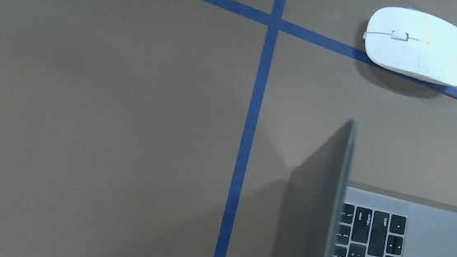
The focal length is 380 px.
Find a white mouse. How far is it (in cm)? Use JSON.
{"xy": [410, 42], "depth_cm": 33.9}
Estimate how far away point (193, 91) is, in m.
0.305
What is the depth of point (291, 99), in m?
0.330
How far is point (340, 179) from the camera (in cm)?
13.5
